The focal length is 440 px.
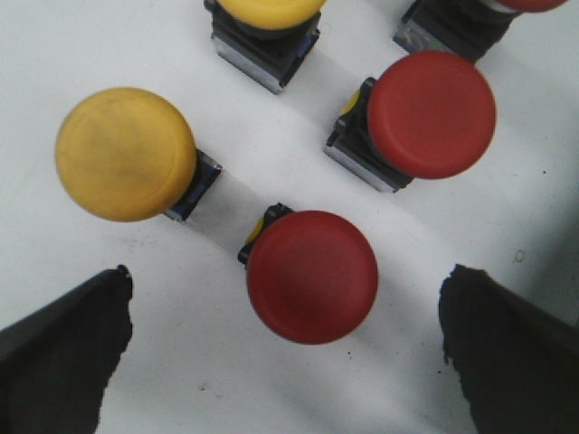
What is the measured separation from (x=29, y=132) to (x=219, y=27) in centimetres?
9.6

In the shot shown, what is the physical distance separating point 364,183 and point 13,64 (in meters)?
0.162

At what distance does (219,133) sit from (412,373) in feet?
0.459

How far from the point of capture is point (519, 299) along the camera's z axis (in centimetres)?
8.3

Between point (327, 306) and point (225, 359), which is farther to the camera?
point (225, 359)

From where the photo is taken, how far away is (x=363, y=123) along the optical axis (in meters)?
0.157

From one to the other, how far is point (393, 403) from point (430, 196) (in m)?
0.096

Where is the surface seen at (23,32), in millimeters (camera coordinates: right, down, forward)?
(-116, -71, 194)

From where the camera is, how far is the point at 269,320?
125mm

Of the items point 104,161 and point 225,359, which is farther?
point 225,359

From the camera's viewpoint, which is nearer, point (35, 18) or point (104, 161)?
point (104, 161)

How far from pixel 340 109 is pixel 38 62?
13.4 cm

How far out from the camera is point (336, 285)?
12.6 centimetres

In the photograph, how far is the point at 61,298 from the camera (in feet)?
0.271

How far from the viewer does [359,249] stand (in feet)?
0.417

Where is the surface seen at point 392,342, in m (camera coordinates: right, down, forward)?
(0.046, 0.066, 0.203)

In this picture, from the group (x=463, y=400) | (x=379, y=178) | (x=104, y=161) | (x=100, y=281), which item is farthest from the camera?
(x=463, y=400)

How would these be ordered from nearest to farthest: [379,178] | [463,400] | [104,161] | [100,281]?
1. [100,281]
2. [104,161]
3. [379,178]
4. [463,400]

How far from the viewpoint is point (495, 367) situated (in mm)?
84

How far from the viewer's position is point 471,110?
0.427ft

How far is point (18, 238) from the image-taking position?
0.626 feet

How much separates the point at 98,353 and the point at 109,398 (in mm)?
125

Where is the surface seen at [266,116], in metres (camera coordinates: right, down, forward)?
(-0.011, -0.037, 0.201)
